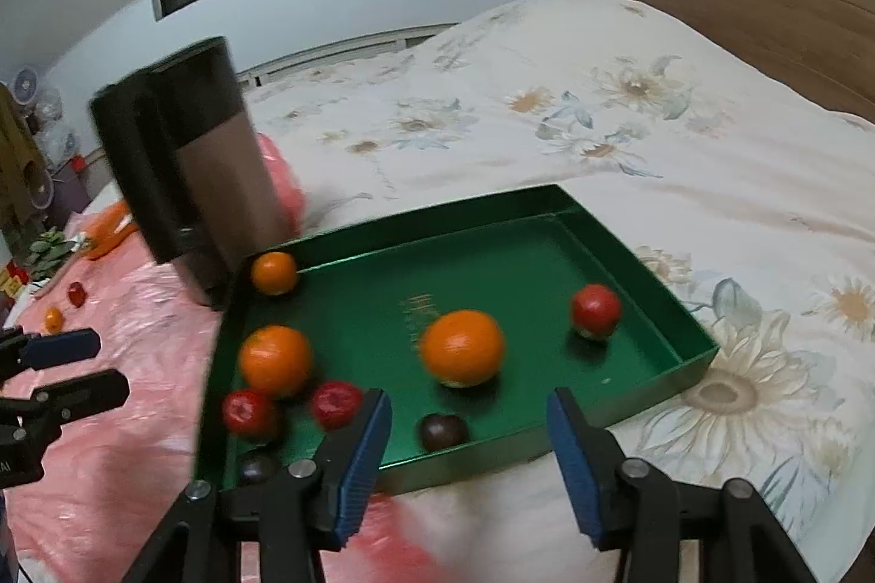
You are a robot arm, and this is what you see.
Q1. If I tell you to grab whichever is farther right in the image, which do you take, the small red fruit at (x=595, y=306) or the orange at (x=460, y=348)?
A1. the small red fruit

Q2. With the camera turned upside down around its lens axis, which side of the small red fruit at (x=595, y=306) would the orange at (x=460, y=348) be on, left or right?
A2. right

